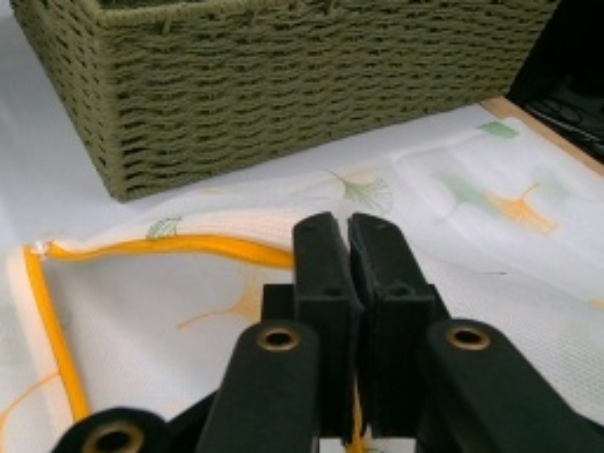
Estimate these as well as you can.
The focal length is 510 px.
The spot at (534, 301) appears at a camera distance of 0.307 m.
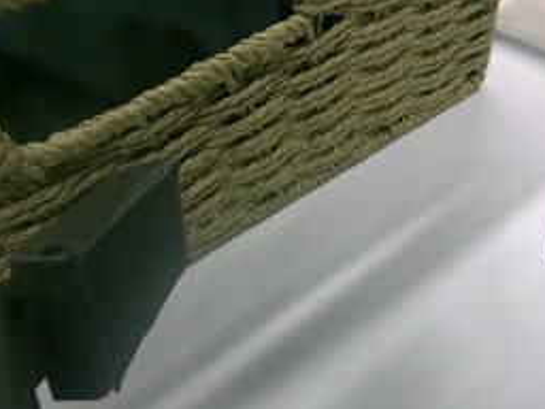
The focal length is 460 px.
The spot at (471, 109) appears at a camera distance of 0.190 m.
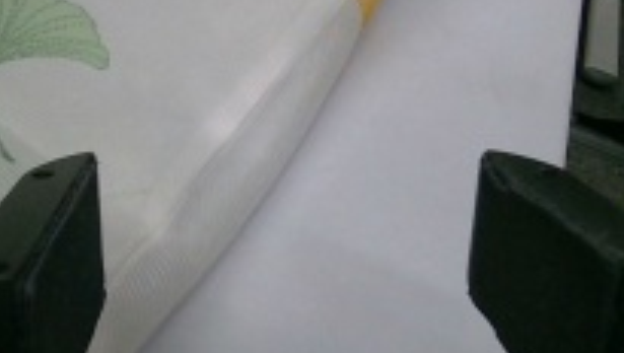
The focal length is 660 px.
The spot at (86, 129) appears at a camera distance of 0.156 m.
